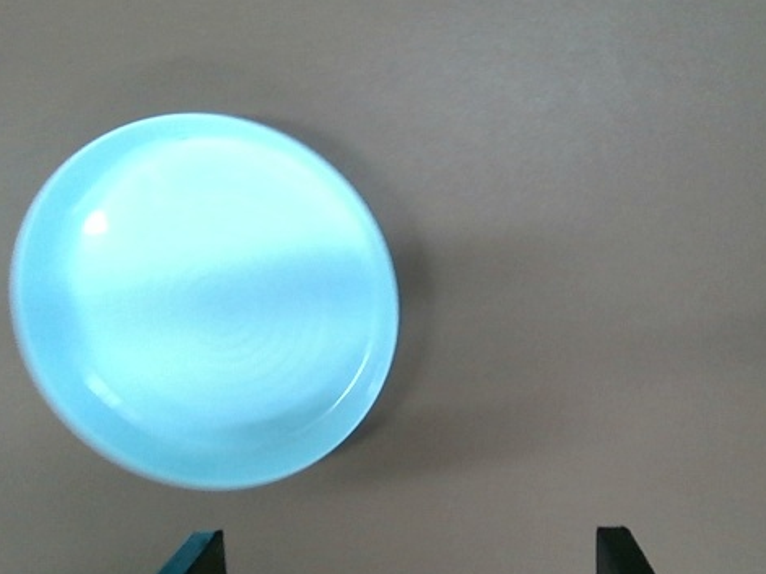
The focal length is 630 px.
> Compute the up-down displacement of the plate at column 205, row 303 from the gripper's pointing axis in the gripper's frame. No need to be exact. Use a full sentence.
In gripper coordinates, the vertical delta from the gripper's pointing axis to the plate at column 205, row 303 is 5cm up.
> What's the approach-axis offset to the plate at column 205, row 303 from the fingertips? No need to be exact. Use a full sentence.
Depth-wise, along the approach, the plate at column 205, row 303 lies in front of the fingers by 16cm.
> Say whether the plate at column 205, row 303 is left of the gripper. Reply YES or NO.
YES
